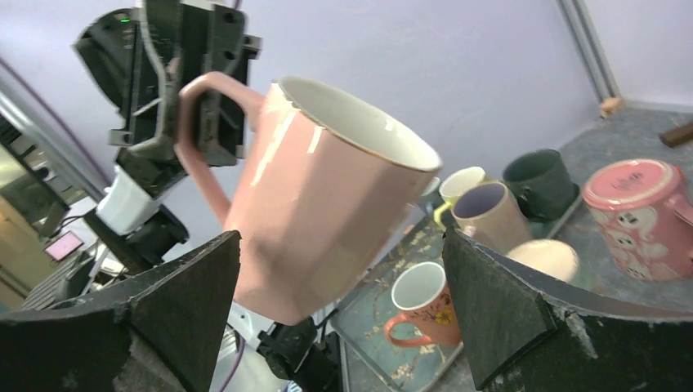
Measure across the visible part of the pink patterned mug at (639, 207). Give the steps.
Physical size ≈ 13.8 cm
Opposite edges: (625, 161), (663, 280)
Size in pixels = √((663 − 625)² + (280 − 161)²) = 125 px
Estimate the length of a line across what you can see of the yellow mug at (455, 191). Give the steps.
Physical size ≈ 11.8 cm
Opposite edges: (433, 217), (478, 166)
Size in pixels = √((478 − 433)² + (217 − 166)²) = 68 px
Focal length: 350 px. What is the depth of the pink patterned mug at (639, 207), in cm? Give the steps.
Distance = focal length × physical size / size in pixels = 350 × 13.8 / 125 = 38.6 cm
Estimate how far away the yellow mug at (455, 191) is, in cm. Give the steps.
Distance = focal length × physical size / size in pixels = 350 × 11.8 / 68 = 60.7 cm
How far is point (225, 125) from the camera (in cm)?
21.9
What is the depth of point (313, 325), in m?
0.550
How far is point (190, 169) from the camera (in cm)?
17.0
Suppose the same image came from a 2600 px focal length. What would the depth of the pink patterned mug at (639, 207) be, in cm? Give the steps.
Distance = focal length × physical size / size in pixels = 2600 × 13.8 / 125 = 287.0 cm
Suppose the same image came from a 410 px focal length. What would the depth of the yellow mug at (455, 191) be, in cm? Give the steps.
Distance = focal length × physical size / size in pixels = 410 × 11.8 / 68 = 71.1 cm
